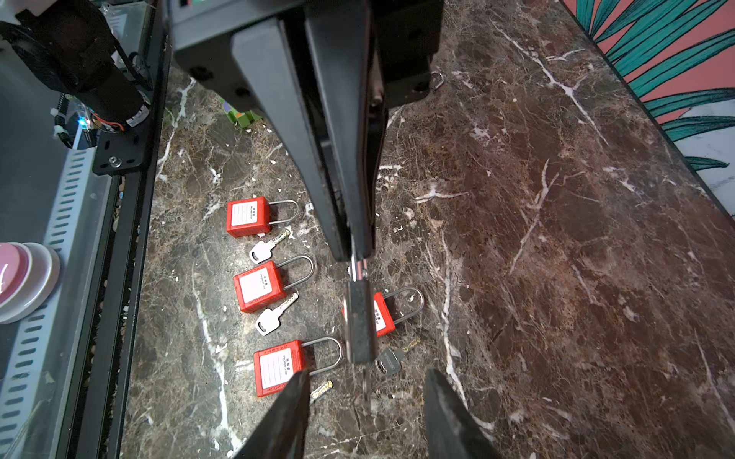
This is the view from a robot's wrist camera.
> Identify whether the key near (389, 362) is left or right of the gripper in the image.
To center on the key near (389, 362), the arm must translate right.
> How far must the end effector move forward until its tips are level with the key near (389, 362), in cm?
The axial distance from the jaws to the key near (389, 362) is 12.1 centimetres.
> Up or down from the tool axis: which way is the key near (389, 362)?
For pointing at the key near (389, 362), the required vertical shift in the gripper frame is down.
